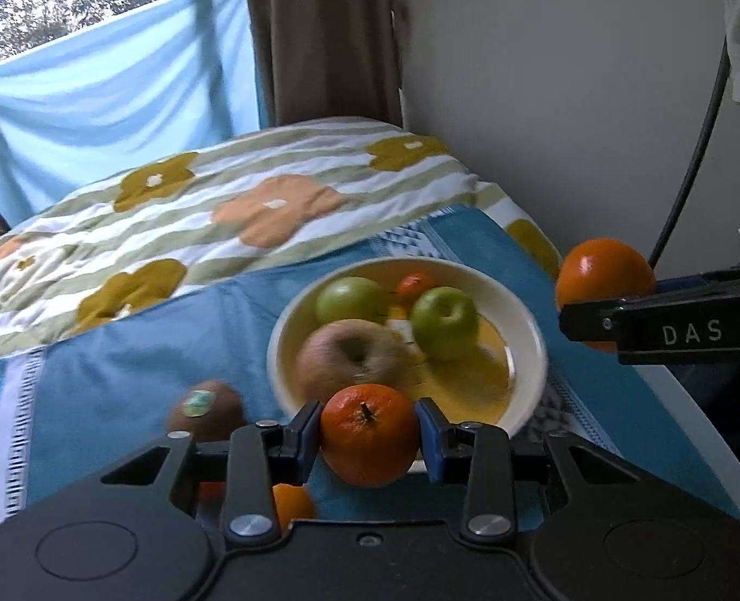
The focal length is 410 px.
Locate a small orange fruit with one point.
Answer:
(414, 286)

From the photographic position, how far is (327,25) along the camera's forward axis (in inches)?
46.75

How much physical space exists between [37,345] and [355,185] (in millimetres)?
814

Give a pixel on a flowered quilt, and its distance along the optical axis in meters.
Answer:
(269, 203), 0.888 meters

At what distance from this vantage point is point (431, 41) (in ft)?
3.63

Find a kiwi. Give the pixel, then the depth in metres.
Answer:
[207,411], 0.249 metres

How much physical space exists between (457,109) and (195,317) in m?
1.10

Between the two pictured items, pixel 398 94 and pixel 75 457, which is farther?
pixel 398 94

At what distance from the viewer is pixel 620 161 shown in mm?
699

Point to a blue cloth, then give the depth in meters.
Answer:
(123, 376), 0.314 meters

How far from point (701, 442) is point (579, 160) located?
2.532ft

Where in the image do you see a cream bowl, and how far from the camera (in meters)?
(532, 332), 0.291 meters

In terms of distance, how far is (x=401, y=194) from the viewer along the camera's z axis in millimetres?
877

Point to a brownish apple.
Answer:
(348, 357)

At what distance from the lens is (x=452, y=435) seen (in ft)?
0.35

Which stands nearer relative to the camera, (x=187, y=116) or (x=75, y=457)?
(x=75, y=457)

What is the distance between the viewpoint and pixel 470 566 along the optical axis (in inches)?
2.00

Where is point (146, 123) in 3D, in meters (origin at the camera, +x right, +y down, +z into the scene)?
(-0.855, -0.692, 1.271)

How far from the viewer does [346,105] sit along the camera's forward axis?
1427mm

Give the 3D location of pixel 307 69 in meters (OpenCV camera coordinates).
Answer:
(-0.224, -0.837, 1.277)

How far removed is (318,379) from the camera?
0.23 meters

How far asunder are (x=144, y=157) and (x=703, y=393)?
1.75 meters
